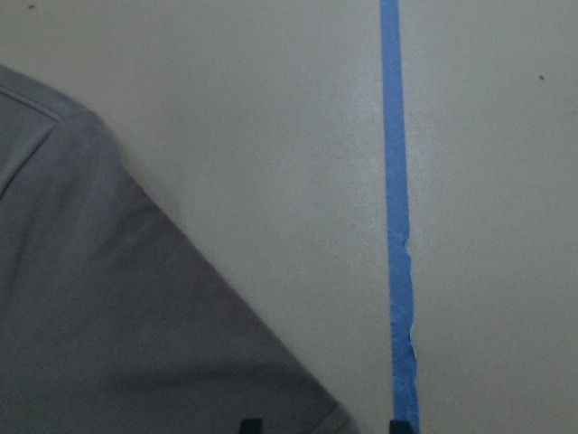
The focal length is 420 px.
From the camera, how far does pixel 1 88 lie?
9.22 inches

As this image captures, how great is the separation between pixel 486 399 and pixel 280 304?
91 millimetres

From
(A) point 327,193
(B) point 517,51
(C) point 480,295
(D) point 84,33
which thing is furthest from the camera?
(D) point 84,33

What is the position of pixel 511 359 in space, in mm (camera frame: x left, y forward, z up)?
(-91, 171, -59)

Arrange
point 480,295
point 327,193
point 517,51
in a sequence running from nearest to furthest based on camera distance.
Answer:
point 480,295
point 327,193
point 517,51

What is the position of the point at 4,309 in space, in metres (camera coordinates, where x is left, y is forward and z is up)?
(0.131, 0.191, -0.043)

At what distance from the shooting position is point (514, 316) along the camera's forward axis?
17.7 centimetres

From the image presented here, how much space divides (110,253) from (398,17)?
199 mm

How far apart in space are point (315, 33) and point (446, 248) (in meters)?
0.14

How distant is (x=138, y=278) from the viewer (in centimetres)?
19.2

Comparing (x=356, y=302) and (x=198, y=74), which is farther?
(x=198, y=74)

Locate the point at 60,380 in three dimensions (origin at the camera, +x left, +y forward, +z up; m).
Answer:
(0.099, 0.179, -0.071)

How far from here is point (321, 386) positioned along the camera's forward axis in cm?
17.2

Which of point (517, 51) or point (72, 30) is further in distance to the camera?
point (72, 30)

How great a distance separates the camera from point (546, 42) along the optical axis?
225 millimetres

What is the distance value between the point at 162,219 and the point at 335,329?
9.7 cm

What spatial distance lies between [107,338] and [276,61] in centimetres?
16.4

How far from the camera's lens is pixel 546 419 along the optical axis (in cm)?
16.3

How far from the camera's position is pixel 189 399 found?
17.3 centimetres

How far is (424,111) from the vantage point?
0.703 ft

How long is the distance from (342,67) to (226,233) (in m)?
0.11

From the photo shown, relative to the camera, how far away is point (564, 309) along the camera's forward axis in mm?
177

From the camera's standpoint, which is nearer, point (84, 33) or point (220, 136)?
point (220, 136)
